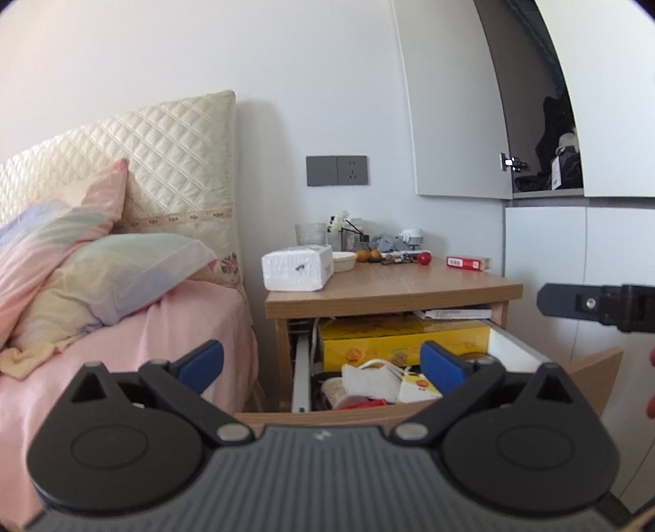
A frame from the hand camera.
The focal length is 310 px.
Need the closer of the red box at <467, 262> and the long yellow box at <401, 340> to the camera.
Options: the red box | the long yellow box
the long yellow box
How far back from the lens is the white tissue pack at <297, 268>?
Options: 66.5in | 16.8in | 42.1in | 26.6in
16.8in
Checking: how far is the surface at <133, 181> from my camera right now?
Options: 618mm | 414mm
618mm
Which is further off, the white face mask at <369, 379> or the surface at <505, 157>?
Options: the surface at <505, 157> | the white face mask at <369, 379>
the surface at <505, 157>
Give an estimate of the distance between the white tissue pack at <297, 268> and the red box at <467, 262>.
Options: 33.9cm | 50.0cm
33.9cm
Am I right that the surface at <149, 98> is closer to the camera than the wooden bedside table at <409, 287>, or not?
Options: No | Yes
No
